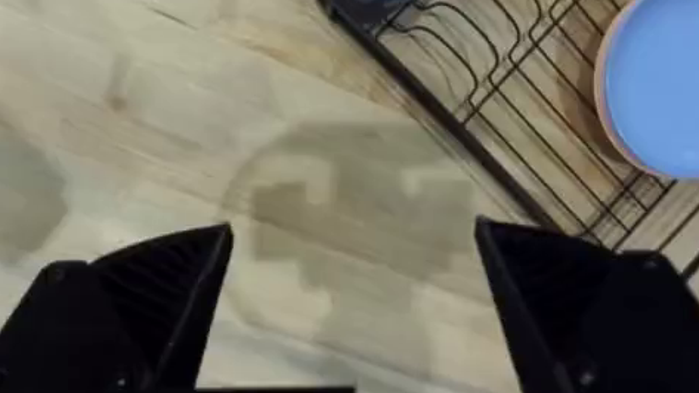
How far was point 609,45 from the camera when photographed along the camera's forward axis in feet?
1.498

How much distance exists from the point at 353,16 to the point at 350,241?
19.8cm

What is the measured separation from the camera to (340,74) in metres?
0.478

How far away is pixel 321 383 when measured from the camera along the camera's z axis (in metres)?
0.500

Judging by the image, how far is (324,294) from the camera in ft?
1.616

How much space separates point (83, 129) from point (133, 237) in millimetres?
99

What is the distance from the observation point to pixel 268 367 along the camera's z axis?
49.0 centimetres

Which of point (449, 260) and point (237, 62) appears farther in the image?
point (449, 260)

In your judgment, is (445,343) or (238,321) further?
(445,343)

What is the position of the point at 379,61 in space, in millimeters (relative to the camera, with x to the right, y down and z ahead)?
(26, -121, 481)

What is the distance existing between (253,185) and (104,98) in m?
0.143

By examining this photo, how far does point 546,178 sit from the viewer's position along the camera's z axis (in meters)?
0.514

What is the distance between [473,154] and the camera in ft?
1.645

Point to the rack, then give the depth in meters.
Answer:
(517,93), 0.502 meters

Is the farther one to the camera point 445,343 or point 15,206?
point 445,343

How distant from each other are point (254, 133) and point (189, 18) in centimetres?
11.1

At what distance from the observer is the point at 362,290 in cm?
49.8

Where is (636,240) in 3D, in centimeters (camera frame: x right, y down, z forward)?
(28.1, 4.3, 53.3)
